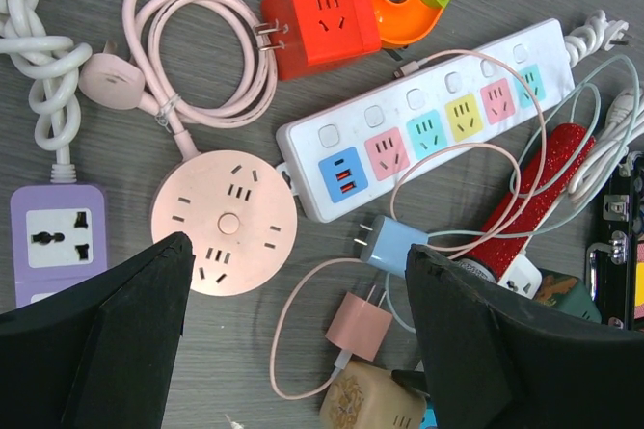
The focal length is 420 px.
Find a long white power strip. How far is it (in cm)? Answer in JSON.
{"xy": [460, 101], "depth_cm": 35.4}
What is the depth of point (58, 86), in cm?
23.7
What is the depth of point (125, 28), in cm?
26.0
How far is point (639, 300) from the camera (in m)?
0.472
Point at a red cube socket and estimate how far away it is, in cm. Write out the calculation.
Position in the image: (318, 7)
Endpoints: (279, 27), (372, 7)
Size in the image = sqrt((372 - 279)**2 + (27 - 7)**2) = 95 px
True size ~ 6.5 cm
Distance = focal length * true size / size in the image = 420 * 6.5 / 95 = 28.7 cm
